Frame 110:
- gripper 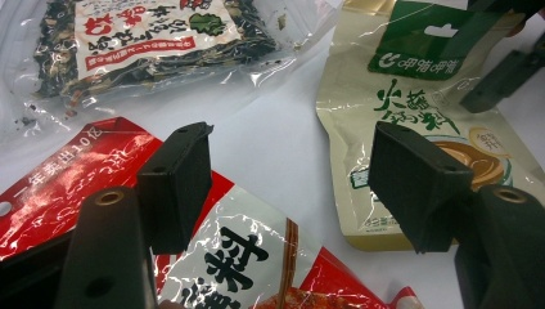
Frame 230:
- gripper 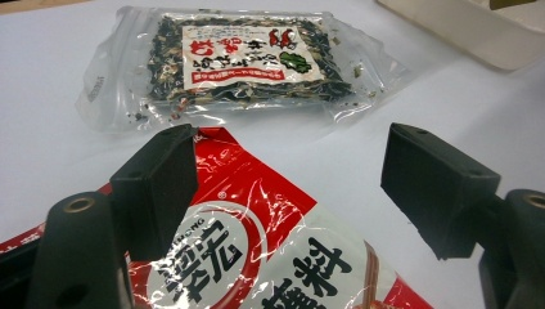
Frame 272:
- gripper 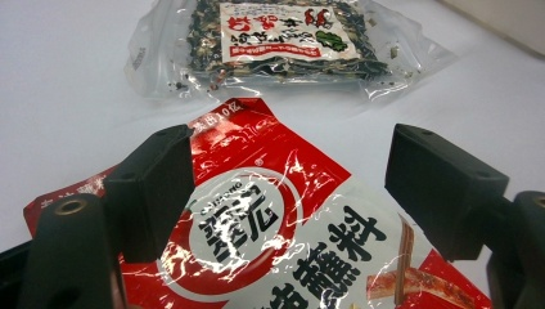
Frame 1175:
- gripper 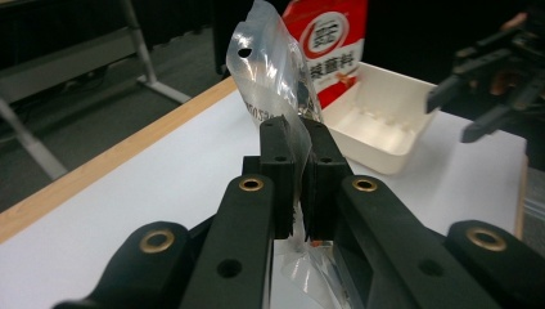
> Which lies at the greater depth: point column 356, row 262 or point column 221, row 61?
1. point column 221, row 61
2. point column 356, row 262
1.
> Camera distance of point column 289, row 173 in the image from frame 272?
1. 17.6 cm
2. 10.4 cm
1.
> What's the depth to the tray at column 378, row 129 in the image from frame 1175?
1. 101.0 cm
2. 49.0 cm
2.
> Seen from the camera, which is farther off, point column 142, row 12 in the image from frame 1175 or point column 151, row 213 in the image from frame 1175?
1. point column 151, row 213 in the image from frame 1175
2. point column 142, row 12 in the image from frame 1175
2.
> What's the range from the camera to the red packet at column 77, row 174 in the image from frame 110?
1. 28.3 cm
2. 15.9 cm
2.
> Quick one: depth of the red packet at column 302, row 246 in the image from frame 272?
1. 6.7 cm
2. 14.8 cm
2.
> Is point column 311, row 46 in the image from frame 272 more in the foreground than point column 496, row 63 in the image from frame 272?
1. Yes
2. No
1.
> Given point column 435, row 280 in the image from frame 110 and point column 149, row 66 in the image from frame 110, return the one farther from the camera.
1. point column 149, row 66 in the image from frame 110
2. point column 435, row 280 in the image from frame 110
1.
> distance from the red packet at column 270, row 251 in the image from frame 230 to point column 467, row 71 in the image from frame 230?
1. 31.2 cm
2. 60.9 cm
1.
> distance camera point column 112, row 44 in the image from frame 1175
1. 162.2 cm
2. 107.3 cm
1.
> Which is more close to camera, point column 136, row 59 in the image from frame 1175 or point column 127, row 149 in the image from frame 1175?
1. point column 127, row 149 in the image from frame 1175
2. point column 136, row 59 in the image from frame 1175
1.
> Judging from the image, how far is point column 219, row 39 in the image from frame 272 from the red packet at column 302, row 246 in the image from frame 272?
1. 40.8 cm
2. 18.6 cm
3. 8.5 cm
2.
